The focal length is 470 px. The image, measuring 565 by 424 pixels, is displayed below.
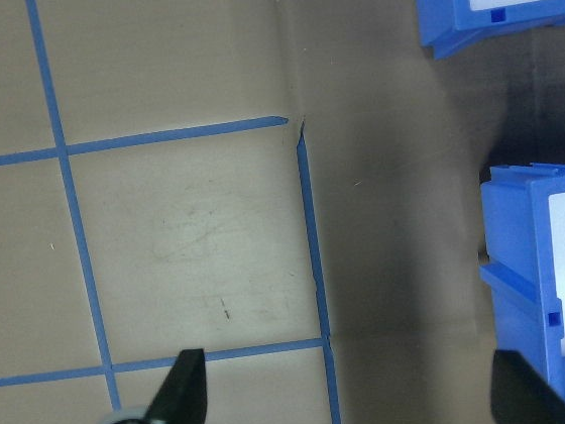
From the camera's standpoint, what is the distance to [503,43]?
441 millimetres

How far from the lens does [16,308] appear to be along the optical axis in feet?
1.674

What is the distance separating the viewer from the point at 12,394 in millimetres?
527

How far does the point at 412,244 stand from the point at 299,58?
0.219 metres

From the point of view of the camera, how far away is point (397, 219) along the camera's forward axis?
0.473 m

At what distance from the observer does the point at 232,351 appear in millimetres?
506

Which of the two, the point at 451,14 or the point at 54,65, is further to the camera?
the point at 54,65

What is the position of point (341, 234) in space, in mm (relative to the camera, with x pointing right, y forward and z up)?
(61, 479, -23)

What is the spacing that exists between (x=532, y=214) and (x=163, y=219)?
0.340 meters

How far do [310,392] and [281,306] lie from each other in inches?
4.03

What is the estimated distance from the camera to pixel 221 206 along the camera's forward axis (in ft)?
1.578

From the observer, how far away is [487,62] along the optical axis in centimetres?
44.4

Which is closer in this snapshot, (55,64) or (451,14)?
(451,14)

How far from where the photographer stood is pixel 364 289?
1.597 feet

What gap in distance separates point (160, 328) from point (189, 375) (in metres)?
0.401

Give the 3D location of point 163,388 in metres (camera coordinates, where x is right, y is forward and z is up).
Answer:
(-0.030, 0.121, -0.045)

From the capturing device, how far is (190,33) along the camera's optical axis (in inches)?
17.94

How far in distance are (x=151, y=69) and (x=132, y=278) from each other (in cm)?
21.5

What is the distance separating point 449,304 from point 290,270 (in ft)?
0.563

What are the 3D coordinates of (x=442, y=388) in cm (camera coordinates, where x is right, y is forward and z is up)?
(17.3, 50.0, -19.1)

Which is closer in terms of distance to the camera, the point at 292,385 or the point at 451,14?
the point at 451,14
